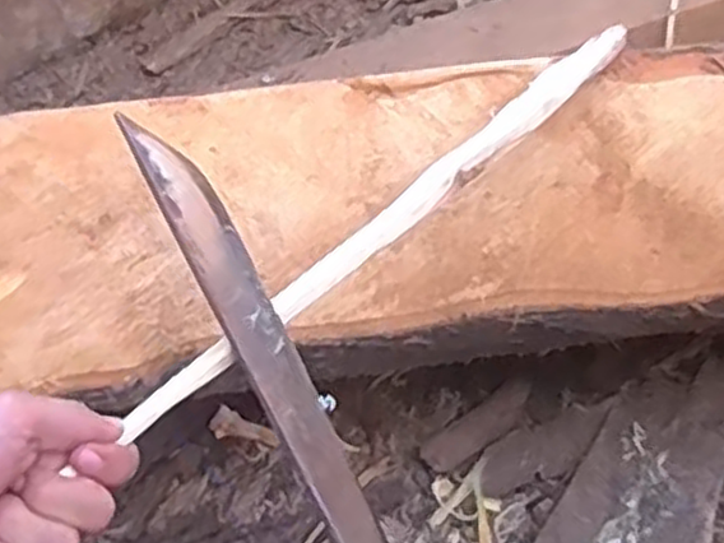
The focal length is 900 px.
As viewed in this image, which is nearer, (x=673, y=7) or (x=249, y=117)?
(x=249, y=117)

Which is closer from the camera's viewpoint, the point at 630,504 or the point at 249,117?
the point at 249,117

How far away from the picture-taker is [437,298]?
83.7 cm

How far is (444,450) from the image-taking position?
1011 millimetres

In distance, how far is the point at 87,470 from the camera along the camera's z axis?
38.8 centimetres

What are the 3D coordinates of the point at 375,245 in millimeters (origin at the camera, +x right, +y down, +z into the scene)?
(8, -16, 548)

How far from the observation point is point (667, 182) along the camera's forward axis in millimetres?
856

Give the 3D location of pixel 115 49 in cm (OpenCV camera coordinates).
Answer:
(-40.0, -36.1, 143.7)

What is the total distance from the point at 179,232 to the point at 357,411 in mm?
646

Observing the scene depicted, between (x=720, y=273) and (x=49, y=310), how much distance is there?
0.62 meters

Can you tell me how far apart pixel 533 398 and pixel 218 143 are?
49.0cm

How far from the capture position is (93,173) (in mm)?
816

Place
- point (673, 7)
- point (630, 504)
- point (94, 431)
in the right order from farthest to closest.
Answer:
point (673, 7) → point (630, 504) → point (94, 431)

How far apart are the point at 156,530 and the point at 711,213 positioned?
66.5cm

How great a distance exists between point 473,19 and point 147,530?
2.558 feet

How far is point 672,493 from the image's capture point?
0.96m

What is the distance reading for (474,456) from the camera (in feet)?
3.37

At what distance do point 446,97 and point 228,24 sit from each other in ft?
2.36

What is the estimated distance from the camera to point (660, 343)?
110.8 centimetres

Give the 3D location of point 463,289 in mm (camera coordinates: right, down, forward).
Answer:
(93, 16, 839)

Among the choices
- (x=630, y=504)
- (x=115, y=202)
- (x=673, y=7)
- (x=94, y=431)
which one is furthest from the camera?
(x=673, y=7)

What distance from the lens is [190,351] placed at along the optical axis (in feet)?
2.68

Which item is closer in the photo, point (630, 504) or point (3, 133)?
point (3, 133)
